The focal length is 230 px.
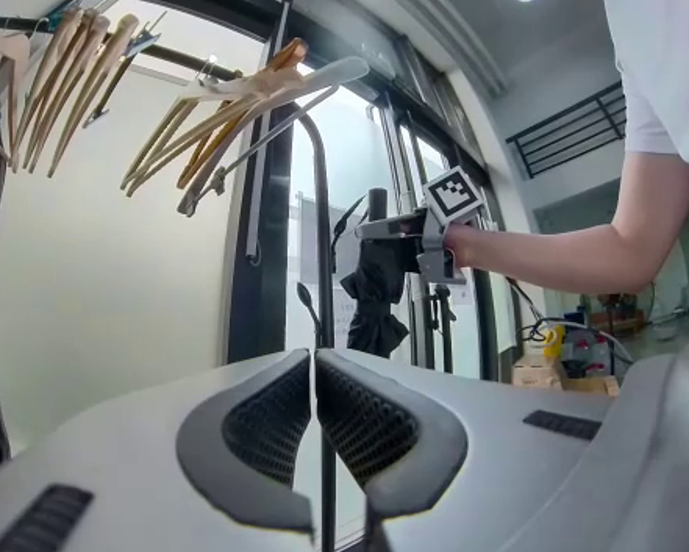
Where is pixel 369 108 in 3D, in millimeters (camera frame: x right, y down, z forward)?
(178, -983, 1196)

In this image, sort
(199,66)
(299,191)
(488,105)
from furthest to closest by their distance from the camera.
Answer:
(488,105)
(299,191)
(199,66)

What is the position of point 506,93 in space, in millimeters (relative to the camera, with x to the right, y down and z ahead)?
(3161, -3176, 3201)

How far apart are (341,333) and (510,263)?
1.912 feet

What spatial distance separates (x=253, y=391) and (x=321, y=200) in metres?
0.389

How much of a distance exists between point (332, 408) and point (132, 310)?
580 mm

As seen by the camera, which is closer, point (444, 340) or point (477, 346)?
point (444, 340)

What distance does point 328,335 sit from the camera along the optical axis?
379mm

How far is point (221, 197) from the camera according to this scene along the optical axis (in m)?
0.595

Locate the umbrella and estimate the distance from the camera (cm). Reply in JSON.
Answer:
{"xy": [372, 294], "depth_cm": 37.4}

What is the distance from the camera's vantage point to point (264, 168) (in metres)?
0.606

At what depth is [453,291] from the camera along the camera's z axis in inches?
52.71

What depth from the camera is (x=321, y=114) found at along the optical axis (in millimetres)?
922

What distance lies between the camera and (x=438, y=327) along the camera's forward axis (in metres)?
1.116

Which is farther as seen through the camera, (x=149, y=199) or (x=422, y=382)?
(x=149, y=199)

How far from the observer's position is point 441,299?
112.7 centimetres

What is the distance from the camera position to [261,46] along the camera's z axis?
824 millimetres

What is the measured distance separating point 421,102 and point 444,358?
5.695 feet
